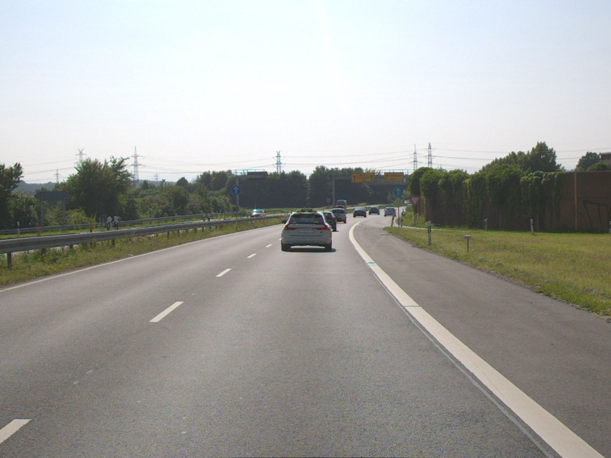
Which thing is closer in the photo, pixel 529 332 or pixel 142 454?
pixel 142 454

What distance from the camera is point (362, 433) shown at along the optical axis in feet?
30.0

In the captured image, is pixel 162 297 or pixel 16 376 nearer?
pixel 16 376

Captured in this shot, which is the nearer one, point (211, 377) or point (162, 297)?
point (211, 377)

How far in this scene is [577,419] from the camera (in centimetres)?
984

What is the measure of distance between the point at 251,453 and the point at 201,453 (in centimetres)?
32

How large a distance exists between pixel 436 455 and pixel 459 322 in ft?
32.8

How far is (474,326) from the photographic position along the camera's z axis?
695 inches

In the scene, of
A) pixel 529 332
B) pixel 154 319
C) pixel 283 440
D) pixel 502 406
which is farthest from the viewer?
pixel 154 319

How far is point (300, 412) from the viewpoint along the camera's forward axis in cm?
1008

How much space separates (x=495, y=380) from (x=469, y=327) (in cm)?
554

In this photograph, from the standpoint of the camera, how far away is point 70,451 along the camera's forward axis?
845cm

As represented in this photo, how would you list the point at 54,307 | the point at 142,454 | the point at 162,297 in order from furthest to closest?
the point at 162,297 > the point at 54,307 > the point at 142,454

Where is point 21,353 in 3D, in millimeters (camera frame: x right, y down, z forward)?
(-3081, 1346, 14250)

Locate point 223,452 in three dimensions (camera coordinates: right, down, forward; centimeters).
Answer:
(-52, 142, 838)

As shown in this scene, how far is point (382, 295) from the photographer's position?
24.1m

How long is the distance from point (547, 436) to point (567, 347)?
629 cm

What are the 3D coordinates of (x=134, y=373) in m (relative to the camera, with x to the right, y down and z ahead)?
(-1.63, 1.36, 12.46)

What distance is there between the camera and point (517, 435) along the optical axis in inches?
358

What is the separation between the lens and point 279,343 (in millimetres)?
15341

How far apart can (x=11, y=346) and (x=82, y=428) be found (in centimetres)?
591

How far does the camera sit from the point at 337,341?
51.1ft

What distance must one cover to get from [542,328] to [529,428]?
27.6ft
